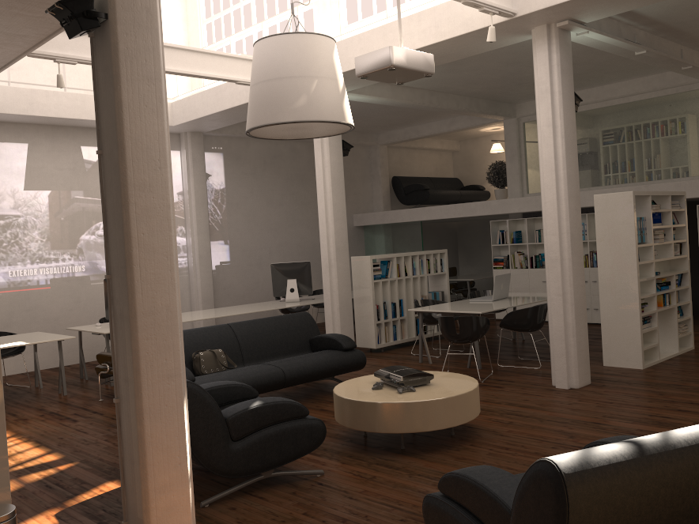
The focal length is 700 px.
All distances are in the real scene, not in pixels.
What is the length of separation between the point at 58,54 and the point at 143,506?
22.8 ft

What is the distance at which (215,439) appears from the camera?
19.9 ft

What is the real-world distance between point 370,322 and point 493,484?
965cm

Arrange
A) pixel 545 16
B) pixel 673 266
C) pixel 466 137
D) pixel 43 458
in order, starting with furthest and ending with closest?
pixel 466 137, pixel 673 266, pixel 545 16, pixel 43 458

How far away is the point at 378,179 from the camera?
68.3 feet

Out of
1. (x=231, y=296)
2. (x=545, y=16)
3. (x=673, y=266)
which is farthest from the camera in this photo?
(x=231, y=296)

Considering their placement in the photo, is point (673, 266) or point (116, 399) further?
point (673, 266)

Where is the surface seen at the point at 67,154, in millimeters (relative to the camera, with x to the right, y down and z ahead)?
(-5923, -2261, 14758)

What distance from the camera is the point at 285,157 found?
61.5 feet

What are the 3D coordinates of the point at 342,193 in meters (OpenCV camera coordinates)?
(-0.13, -1.29, 13.16)

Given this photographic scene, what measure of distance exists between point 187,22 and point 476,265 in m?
11.9

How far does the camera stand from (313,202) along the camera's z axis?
1939cm

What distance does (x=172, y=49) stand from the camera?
11.0 metres

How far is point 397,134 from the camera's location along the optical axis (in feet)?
66.1

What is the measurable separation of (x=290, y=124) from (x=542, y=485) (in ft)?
19.3

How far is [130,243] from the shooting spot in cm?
517

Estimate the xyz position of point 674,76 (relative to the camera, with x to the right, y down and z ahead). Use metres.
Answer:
(6.76, -3.86, 14.46)

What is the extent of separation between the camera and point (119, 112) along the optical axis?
16.9 ft

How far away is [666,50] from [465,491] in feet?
34.2

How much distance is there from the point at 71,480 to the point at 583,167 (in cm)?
1308

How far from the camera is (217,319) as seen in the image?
17.2m

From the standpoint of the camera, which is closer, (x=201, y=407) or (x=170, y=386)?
(x=170, y=386)

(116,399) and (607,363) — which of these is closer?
(116,399)
